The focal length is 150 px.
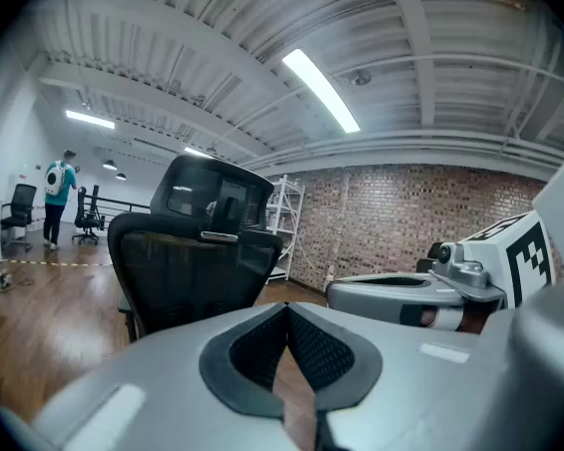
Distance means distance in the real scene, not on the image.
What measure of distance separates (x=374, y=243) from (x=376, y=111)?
192.5 cm

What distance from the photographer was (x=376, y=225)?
6.632 feet

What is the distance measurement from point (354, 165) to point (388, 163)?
1.870 feet

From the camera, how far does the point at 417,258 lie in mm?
1579

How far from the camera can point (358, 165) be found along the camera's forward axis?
2306mm

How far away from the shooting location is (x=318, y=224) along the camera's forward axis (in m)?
2.702

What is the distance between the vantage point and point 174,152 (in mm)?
3794

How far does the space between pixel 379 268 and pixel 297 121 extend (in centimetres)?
247.0

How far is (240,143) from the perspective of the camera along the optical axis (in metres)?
2.966

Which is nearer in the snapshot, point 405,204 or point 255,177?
point 255,177

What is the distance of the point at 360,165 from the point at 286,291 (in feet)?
8.254

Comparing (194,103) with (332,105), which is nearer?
(332,105)

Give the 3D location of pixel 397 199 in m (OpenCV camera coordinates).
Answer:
(1.683, -0.399, 1.855)

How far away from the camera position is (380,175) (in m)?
2.058

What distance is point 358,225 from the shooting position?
220.4cm

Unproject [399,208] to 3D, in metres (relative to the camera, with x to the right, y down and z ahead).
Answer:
(1.690, -0.264, 1.827)

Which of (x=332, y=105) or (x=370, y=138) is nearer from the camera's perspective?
(x=332, y=105)
